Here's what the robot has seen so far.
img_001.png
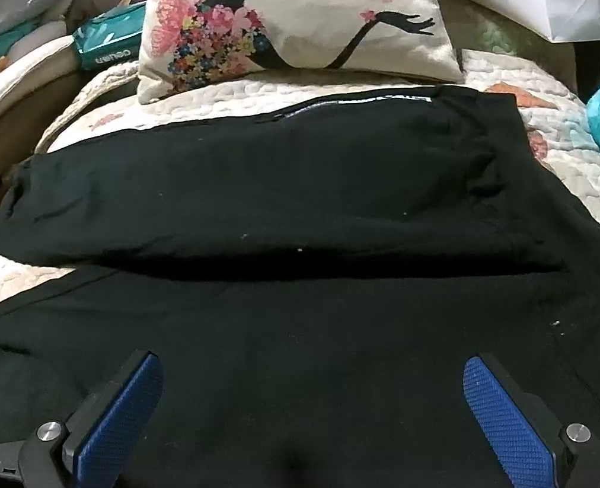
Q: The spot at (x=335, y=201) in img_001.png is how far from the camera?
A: ~22.9 centimetres
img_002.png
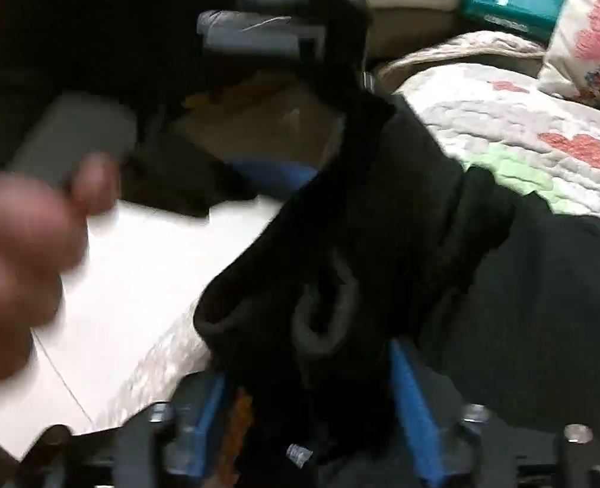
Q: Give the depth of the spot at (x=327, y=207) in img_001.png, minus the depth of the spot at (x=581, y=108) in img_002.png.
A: -5.6 centimetres
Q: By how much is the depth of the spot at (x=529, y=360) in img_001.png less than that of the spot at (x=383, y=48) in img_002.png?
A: 29.1 centimetres
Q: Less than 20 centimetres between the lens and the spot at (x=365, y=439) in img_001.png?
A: yes
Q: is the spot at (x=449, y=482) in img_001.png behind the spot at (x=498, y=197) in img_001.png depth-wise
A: no
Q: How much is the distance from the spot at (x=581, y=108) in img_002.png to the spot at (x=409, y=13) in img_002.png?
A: ~25.3 centimetres
